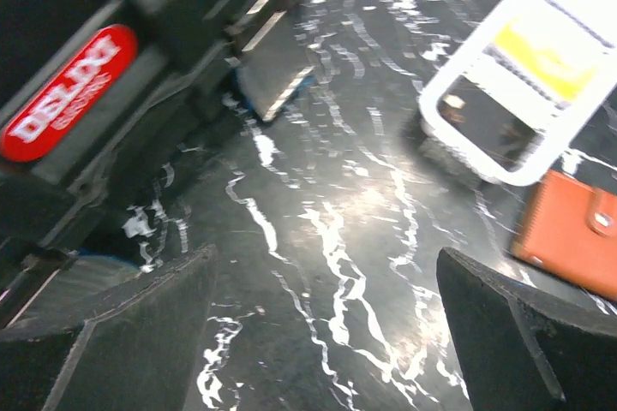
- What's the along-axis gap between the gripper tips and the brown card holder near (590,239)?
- Approx. 3.5 in
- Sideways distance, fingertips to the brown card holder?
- Right by 8.4 in
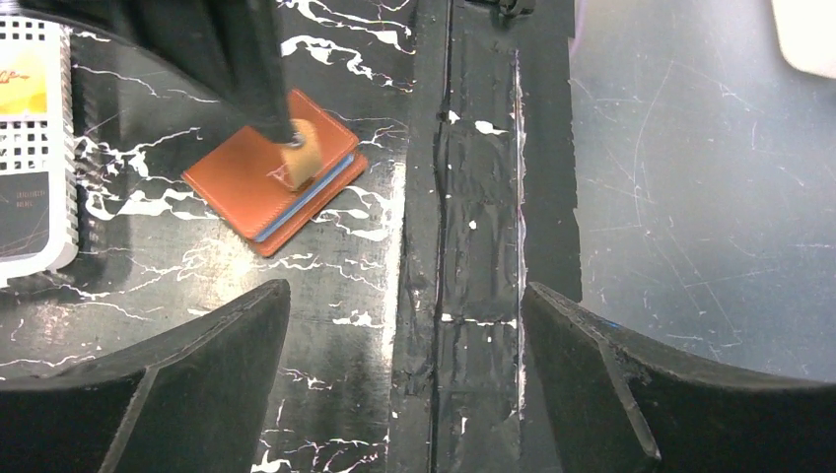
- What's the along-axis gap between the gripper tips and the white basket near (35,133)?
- Approx. 6.0 in
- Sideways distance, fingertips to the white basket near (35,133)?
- Left by 9.7 in
